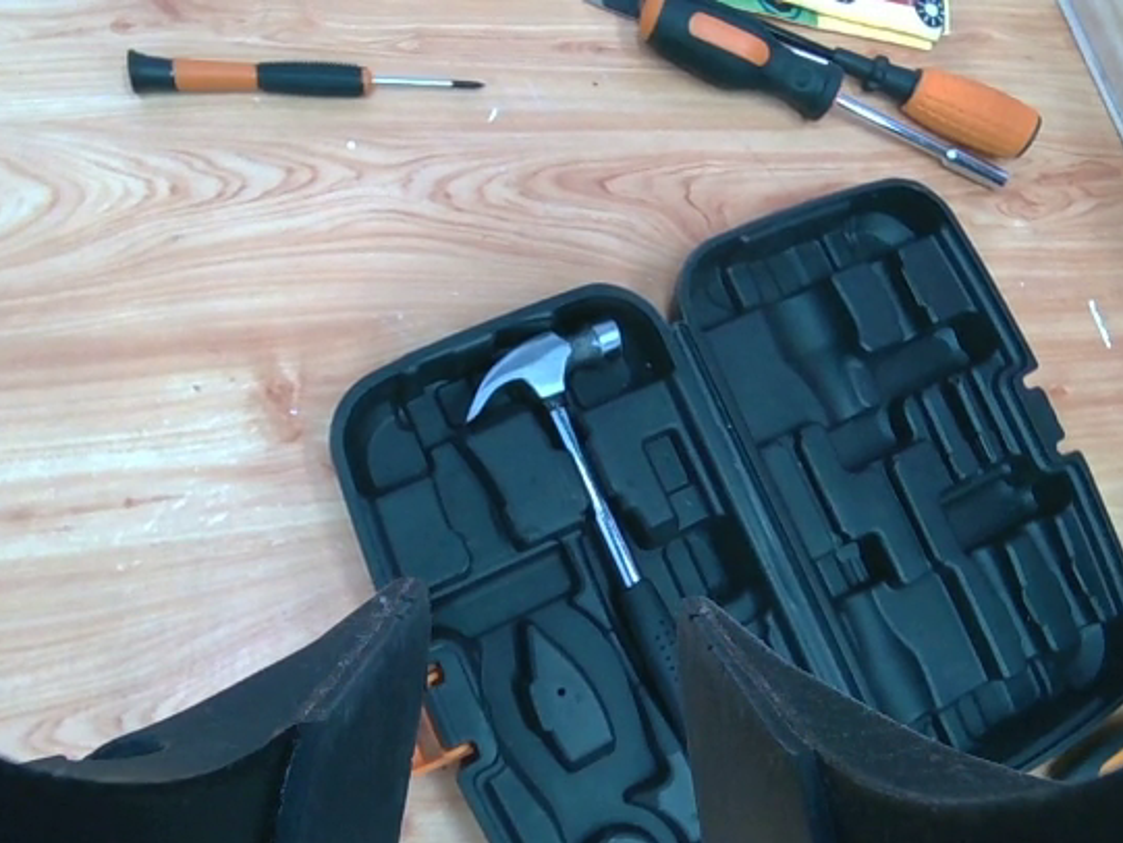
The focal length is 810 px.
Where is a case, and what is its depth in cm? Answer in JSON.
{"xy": [820, 447], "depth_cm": 34.1}
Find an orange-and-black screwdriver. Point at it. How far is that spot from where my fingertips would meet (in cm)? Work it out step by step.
Where the fingertips would meet: pixel (550, 607), depth ≈ 14.9 cm
Orange-and-black screwdriver: pixel (152, 73), depth ≈ 31.9 cm
Ahead = object depth - fingertip depth = 31.9 - 14.9 = 17.0 cm
Right of the fingertips ≈ -15.9 cm
Down from the fingertips ≈ -19.1 cm
Straight-line distance = sqrt(ahead^2 + right^2 + down^2) = sqrt(17.0^2 + (-15.9)^2 + (-19.1)^2) = 30.1 cm
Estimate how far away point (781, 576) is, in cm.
32.4
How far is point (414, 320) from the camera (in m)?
0.34
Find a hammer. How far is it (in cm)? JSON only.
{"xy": [538, 364], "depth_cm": 32.0}
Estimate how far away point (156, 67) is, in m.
0.32
